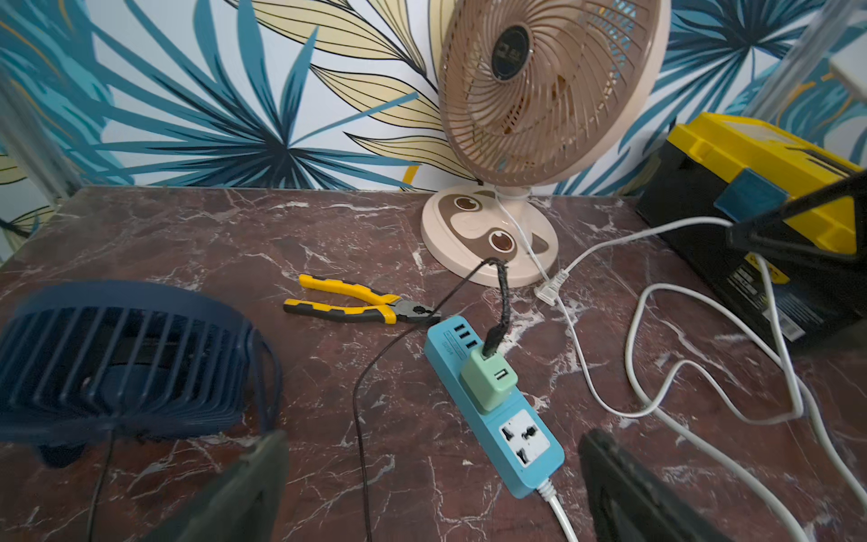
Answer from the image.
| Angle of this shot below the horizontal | 45 degrees |
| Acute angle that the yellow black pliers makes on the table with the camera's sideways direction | 6 degrees |
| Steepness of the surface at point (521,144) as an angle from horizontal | 63 degrees |
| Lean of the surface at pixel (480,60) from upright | 1 degree |
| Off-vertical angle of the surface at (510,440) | 89 degrees |
